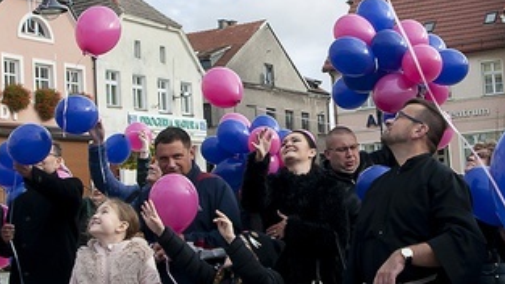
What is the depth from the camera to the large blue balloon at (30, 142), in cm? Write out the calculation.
Opposite edges: (7, 144), (52, 144)
Real size across the view ≈ 30.1 cm
Size in the image = 52 − 7 = 45 px
Focal length ≈ 970 px
Depth = focal length × real size / size in the image = 970 × 30.1 / 45 = 648.8 cm
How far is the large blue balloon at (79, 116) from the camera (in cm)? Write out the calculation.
Opposite edges: (55, 115), (99, 115)
Real size across the view ≈ 33.8 cm
Size in the image = 99 − 55 = 44 px
Depth = focal length × real size / size in the image = 970 × 33.8 / 44 = 745.1 cm
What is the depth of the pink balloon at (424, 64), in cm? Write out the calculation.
Opposite edges: (401, 65), (442, 65)
Real size across the view ≈ 29.0 cm
Size in the image = 442 − 401 = 41 px
Depth = focal length × real size / size in the image = 970 × 29.0 / 41 = 686.1 cm
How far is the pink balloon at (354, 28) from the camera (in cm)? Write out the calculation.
Opposite edges: (333, 25), (375, 32)
Real size across the view ≈ 32.0 cm
Size in the image = √((375 − 333)² + (32 − 25)²) = 43 px
Depth = focal length × real size / size in the image = 970 × 32.0 / 43 = 721.9 cm
